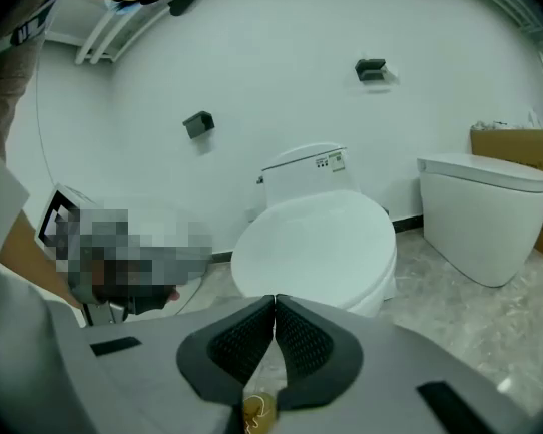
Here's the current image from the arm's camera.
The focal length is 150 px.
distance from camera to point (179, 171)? 1.085 m
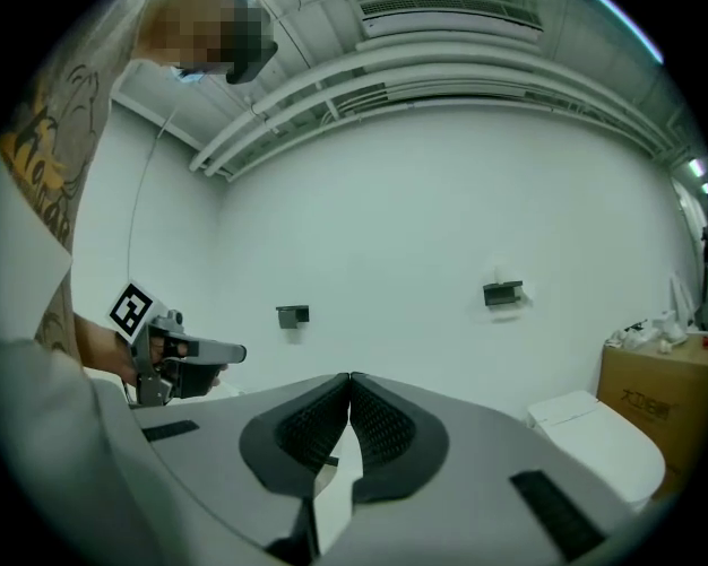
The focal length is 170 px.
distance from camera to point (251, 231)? 1.341 m
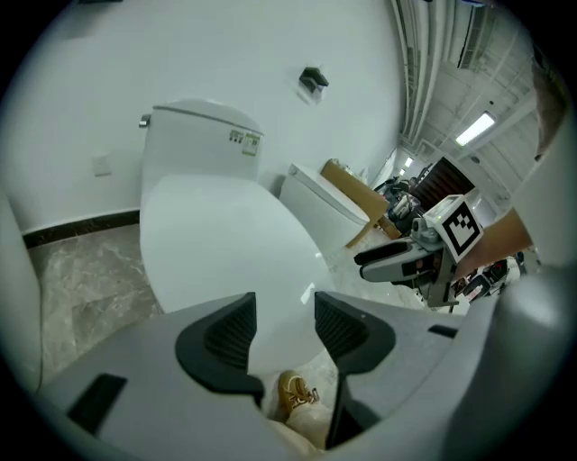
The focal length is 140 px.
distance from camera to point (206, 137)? 0.324 m
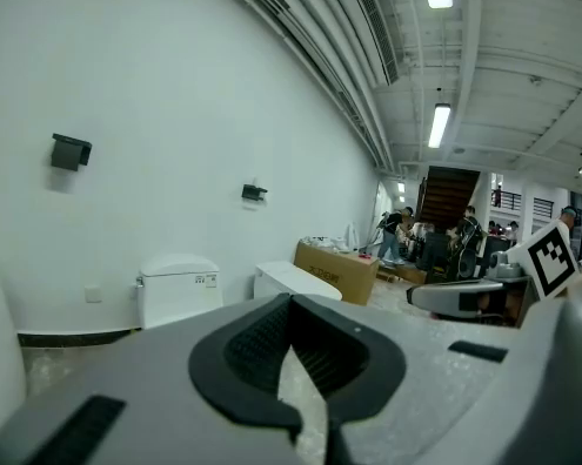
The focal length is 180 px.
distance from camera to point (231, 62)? 0.874 m
